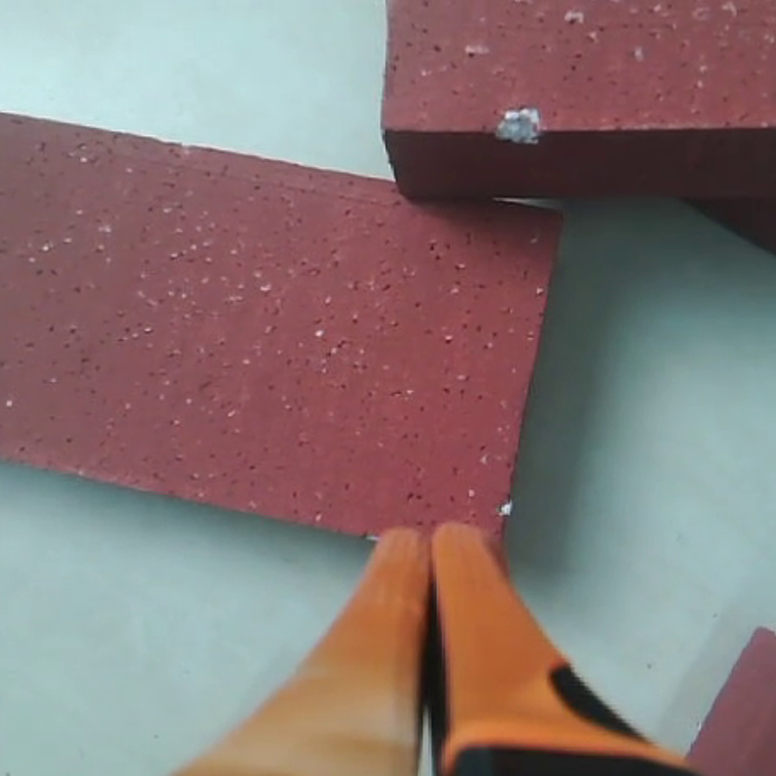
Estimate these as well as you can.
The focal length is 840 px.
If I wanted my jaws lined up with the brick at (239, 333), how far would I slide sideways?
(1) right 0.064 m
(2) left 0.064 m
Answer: 2
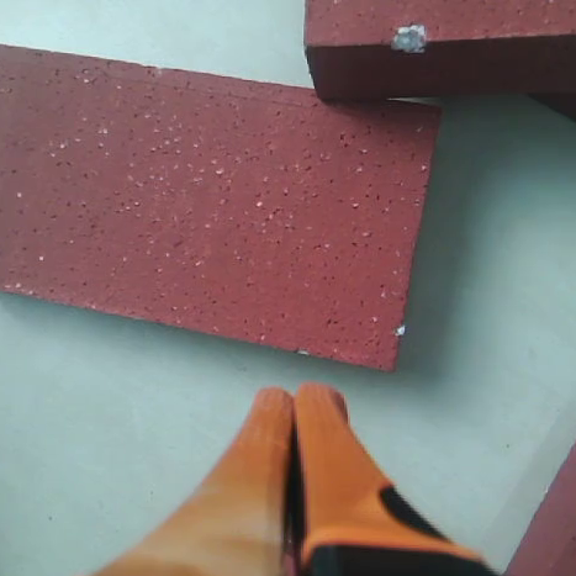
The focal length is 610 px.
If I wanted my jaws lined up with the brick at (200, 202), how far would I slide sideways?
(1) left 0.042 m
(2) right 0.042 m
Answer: 1
